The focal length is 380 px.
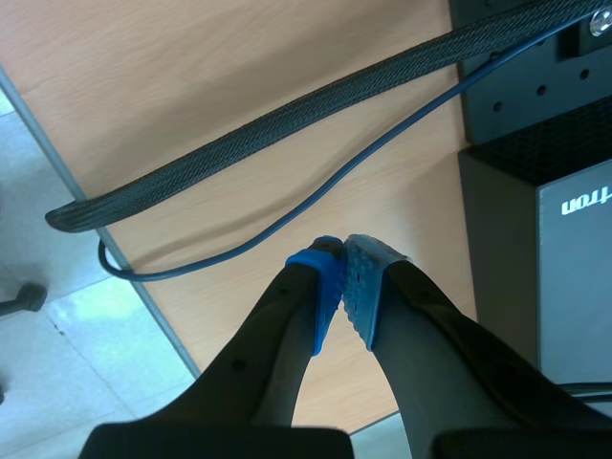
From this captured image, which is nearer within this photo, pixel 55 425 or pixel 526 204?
pixel 526 204

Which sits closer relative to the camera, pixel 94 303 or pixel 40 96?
pixel 40 96

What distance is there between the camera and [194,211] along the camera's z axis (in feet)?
0.779

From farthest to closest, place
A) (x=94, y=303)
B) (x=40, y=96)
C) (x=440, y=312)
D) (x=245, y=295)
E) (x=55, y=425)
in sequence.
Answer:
(x=55, y=425) > (x=94, y=303) > (x=245, y=295) > (x=40, y=96) > (x=440, y=312)

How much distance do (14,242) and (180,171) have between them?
102.8cm

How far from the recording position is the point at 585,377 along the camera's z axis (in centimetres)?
26.1

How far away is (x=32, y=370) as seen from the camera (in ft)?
3.725

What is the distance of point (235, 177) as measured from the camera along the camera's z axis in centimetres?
23.3

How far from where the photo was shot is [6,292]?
1.011 metres

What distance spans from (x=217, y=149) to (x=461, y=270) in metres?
0.211

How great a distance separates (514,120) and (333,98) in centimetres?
13.2

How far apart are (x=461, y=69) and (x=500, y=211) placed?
0.294ft

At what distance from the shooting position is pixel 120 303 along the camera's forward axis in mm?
1087

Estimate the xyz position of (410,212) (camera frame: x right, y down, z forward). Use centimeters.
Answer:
(7.3, -1.7, 26.9)

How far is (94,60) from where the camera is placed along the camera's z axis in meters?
0.193

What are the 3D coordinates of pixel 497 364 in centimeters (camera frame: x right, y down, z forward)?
(3.4, 2.3, 6.7)

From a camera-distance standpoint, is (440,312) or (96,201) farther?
(96,201)

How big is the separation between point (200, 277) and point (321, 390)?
0.155 metres

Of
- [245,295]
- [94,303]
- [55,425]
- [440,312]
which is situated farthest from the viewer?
[55,425]

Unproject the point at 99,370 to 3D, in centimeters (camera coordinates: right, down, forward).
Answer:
(-66.2, 42.4, 117.9)

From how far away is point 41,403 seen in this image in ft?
3.917

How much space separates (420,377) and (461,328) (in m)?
0.017

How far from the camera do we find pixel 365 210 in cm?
26.1
